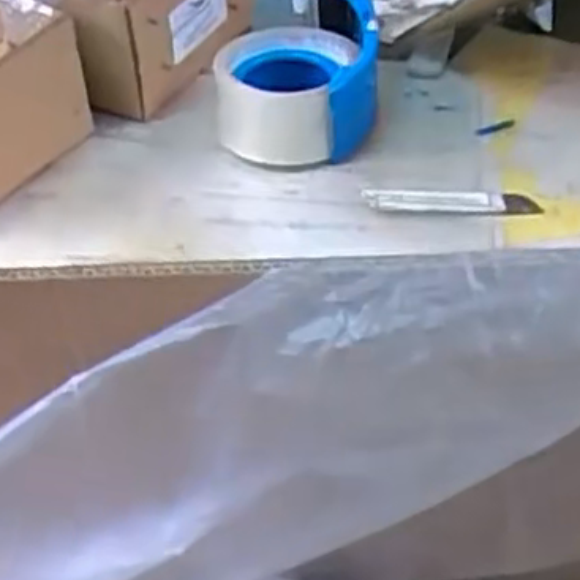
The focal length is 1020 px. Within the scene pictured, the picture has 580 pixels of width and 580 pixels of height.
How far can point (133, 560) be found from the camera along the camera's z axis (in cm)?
42.6

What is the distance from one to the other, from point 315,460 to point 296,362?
0.045m

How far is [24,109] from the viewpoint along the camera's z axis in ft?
2.112

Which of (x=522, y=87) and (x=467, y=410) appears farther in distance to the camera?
(x=522, y=87)

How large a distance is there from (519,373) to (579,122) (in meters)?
0.335

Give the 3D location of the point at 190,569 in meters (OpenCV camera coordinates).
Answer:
(-0.050, 0.141, 0.523)

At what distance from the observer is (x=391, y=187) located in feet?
2.035

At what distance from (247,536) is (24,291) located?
16.2 cm

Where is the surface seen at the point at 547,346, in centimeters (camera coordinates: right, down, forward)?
(9.2, 2.0, 37.1)

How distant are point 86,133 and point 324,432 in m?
0.359

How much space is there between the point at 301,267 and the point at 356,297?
24mm

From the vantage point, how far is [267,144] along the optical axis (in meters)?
0.635

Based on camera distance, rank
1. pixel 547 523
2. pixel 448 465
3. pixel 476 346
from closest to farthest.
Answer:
pixel 476 346 < pixel 448 465 < pixel 547 523

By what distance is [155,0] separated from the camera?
64.6cm

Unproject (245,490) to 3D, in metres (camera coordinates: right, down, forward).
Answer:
(-0.018, 0.080, 0.411)

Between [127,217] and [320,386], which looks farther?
[127,217]

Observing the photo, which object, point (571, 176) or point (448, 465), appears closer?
point (448, 465)

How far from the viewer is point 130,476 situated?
1.333ft

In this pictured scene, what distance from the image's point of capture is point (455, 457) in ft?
1.343

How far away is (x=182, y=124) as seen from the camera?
2.212ft

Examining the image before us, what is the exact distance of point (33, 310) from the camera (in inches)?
16.33

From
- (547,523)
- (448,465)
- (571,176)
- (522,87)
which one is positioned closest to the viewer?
(448,465)

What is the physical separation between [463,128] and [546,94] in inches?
2.81
